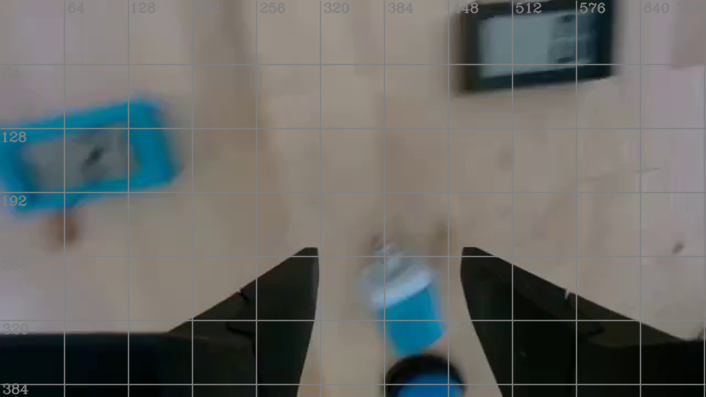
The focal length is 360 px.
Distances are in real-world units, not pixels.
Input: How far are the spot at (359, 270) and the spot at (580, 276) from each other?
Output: 0.120 m
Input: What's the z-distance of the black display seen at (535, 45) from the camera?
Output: 0.144 m
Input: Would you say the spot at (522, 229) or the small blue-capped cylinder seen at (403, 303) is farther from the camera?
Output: the spot at (522, 229)
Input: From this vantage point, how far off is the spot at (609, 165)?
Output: 0.174 m
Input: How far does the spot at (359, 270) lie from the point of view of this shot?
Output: 0.176 m
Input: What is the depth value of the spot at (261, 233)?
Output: 0.166 m
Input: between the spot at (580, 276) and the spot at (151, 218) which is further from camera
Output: the spot at (580, 276)
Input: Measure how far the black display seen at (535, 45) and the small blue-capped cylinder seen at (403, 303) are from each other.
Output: 0.119 m
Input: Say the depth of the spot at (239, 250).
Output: 0.167 m
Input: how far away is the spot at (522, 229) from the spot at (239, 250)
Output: 0.139 m
